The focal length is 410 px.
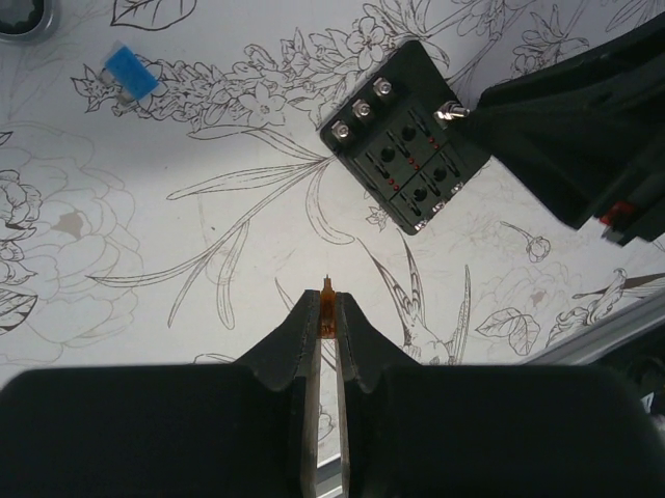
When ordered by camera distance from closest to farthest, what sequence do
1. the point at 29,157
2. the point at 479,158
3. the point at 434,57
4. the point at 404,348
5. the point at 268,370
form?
the point at 268,370 → the point at 29,157 → the point at 434,57 → the point at 479,158 → the point at 404,348

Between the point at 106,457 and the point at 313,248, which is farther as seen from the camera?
the point at 313,248

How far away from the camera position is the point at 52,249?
0.192 metres

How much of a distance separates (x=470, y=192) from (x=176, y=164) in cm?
17.3

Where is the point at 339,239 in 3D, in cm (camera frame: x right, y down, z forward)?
(0.4, -0.7, 23.8)

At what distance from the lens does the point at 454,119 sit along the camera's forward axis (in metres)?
0.226

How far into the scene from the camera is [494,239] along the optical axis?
0.276m

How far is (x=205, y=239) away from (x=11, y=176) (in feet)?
0.284

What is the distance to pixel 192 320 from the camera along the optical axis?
0.228 meters

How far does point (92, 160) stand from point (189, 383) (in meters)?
0.187

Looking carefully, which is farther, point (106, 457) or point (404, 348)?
point (404, 348)

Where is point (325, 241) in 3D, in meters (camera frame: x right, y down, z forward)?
(-0.004, -0.005, 0.236)

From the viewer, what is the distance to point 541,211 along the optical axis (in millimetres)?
281

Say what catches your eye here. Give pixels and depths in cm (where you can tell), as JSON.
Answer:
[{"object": "blue fuse", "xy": [130, 75], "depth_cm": 17.4}, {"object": "metal ring", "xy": [22, 16]}, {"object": "fuse box", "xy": [404, 136], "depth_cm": 20.8}, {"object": "tiny orange fuse", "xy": [327, 311], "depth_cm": 12.3}]

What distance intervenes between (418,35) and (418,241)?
116 millimetres

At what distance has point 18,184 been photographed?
7.00 inches

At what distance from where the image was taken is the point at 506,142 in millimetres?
202

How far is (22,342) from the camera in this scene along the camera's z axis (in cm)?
20.3
